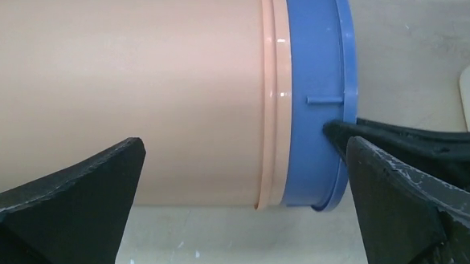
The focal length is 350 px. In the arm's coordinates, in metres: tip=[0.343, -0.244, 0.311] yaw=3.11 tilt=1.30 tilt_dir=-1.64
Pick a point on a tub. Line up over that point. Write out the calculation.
Tub: at (119, 84)
Where the gripper would land: (226, 195)
Error right in the image: about -0.078 m
Error up in the image: about 0.058 m
Image right, in the arm's axes = (cos(yaw), sin(yaw)) = (cos(3.11), sin(3.11)) = (-1.000, 0.032)
Image up, in the arm's axes = (-sin(yaw), cos(yaw)) = (-0.032, -1.000)
Move = error right * image right + error up * image up = -0.078 * (-1.000, 0.032) + 0.058 * (-0.032, -1.000) = (0.076, -0.060) m
New position = tip + move = (0.343, -0.244) + (0.076, -0.060) = (0.419, -0.304) m
Distance to move = sqrt(0.076^2 + (-0.060)^2) = 0.097 m
Lined up before the move (within 0.02 m)? 0.097 >= 0.02, so no
